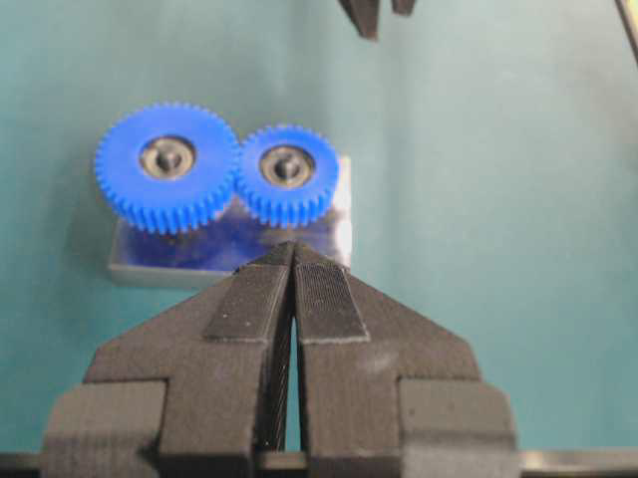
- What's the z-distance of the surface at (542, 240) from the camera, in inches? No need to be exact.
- 17 inches
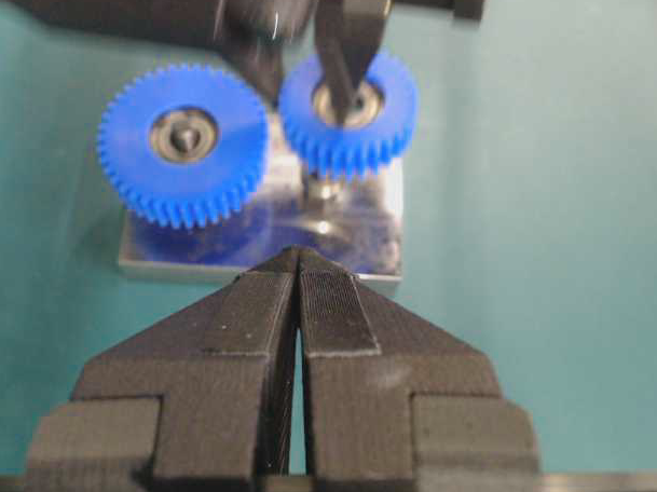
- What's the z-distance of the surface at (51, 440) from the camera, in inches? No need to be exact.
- 3 inches
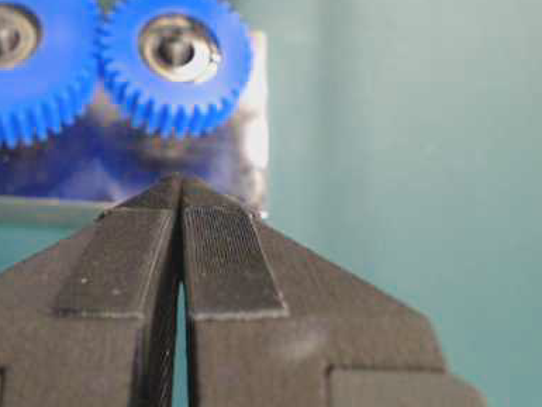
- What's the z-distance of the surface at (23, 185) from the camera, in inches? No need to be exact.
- 14 inches
